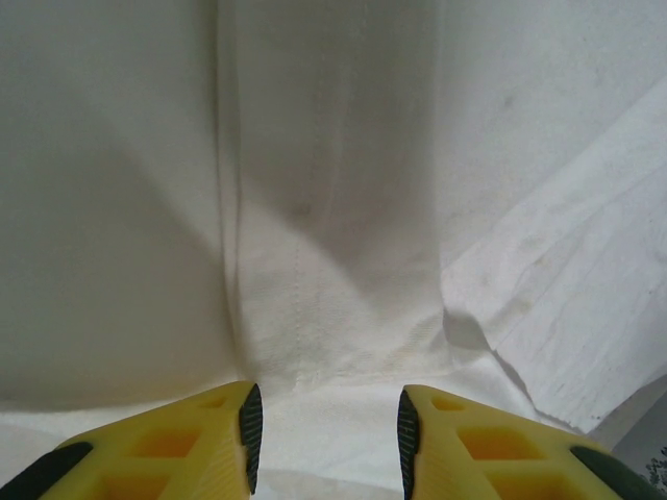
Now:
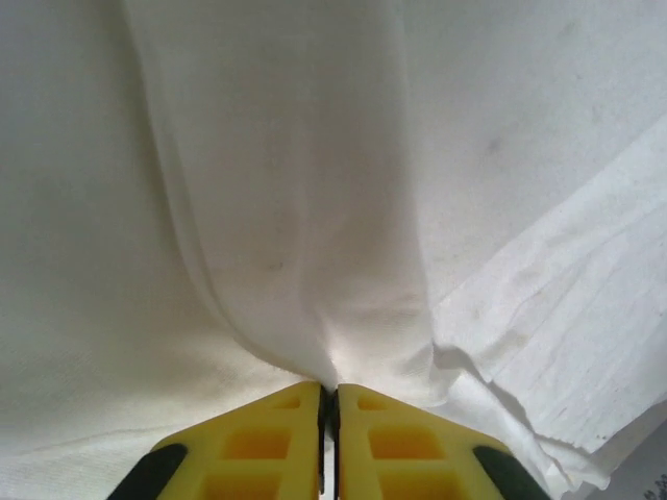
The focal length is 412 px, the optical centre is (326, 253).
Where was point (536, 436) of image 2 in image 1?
[537, 412]
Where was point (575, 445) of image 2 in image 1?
[572, 424]
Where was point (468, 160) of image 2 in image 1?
[485, 114]
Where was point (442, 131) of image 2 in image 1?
[463, 82]
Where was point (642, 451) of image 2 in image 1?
[628, 437]
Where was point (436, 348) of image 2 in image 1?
[446, 312]
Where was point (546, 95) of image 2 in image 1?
[556, 54]
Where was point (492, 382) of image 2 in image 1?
[496, 352]
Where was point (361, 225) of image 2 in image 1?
[388, 172]
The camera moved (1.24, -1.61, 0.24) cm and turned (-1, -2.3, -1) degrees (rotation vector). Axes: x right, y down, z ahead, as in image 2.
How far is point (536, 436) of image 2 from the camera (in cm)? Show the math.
In image 1: (537, 412)
Lens distortion: small
With the camera's turn undone = (537, 412) rotated by (1, 2.3, 1) degrees = (554, 411)
Disparity in y = 411 - 436 = -25 px
Pixels from centre = 411 - 253 = 158 px
Depth = (focal length * move down - pixels from centre * move ahead) / disparity = (412 * (-1.61) - 158 * 0.24) / (-25) = (-663.32 - 37.92) / (-25) = -701.24 / (-25) = 28.0 cm
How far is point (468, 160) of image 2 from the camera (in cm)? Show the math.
In image 1: (485, 114)
Lens distortion: small
With the camera's turn undone = (485, 114) rotated by (1, 2.3, 1) degrees = (508, 107)
Disparity in y = 107 - 160 = -53 px
Pixels from centre = 107 - 253 = -146 px
Depth = (focal length * move down - pixels from centre * move ahead) / disparity = (412 * (-1.61) - (-146) * 0.24) / (-53) = (-663.32 - (-35.04)) / (-53) = -628.28 / (-53) = 11.9 cm
